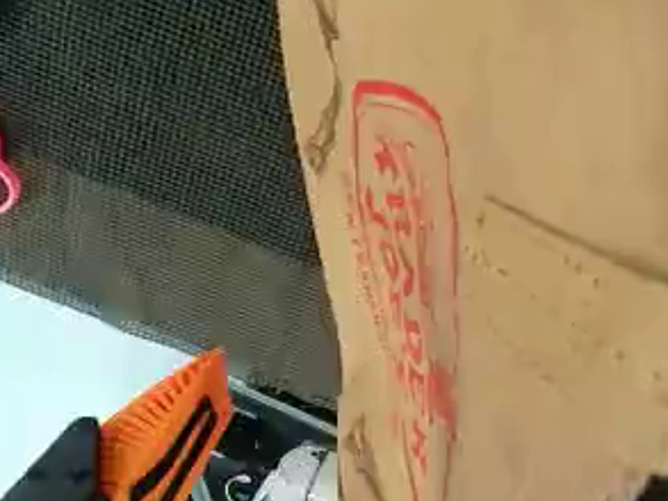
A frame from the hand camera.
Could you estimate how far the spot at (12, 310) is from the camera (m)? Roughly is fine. About 1.41 meters
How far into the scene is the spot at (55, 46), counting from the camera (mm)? About 410 millimeters
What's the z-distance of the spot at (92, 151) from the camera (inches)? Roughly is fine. About 17 inches
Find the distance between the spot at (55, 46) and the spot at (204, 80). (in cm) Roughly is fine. About 10 centimeters
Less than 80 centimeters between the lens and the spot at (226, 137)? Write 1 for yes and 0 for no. 1
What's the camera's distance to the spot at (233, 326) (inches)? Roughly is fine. About 18 inches
